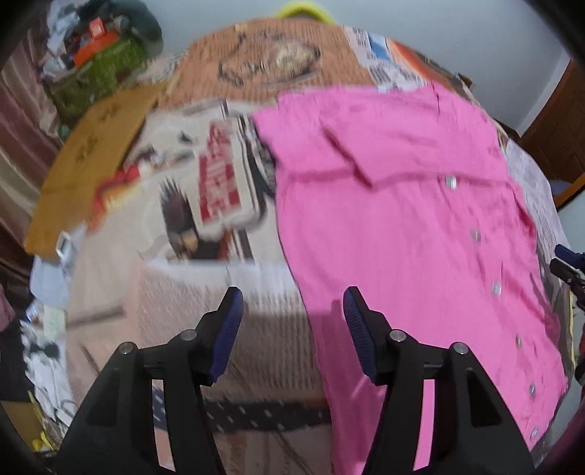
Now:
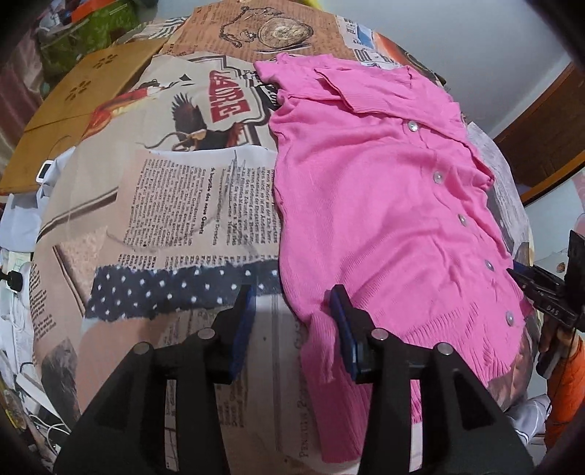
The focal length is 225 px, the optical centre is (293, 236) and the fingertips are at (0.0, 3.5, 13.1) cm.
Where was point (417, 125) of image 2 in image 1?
[455, 178]
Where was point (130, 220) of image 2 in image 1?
[142, 337]
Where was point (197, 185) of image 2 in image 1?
[194, 305]
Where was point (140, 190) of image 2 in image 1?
[143, 307]
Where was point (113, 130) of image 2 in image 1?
[109, 230]
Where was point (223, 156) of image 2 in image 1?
[215, 273]
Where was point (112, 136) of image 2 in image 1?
[109, 236]
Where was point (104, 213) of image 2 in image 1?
[117, 327]
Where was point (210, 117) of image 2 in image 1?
[199, 216]
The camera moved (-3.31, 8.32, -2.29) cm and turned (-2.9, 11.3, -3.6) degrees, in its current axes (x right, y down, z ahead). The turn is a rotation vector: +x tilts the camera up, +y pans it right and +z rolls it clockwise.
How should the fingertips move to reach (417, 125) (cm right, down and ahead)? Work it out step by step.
Match in image 1: (455, 178)
Lens distortion: too large to triangulate
Depth by eye ≈ 22.5 cm
Right of the camera ≈ 15.5 cm
Down from the camera ≈ -14.0 cm
Offset = (right, down, depth) - fingertips = (15.5, -14.0, 22.5) - (0.0, 3.5, 13.1) = (15.5, -17.5, 9.4) cm
Is that point where the fingertips would close? no
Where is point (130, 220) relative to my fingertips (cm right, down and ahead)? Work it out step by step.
Match in image 1: (142, 337)
Lens distortion: too large to triangulate
Depth by eye ≈ 14.2 cm
Right of the camera ≈ -12.7 cm
Down from the camera ≈ -1.3 cm
Offset = (right, down, depth) - fingertips = (-12.7, -1.3, 14.2) - (0.0, 3.5, 13.1) = (-12.7, -4.8, 1.1) cm
Is that point where the fingertips would close? no
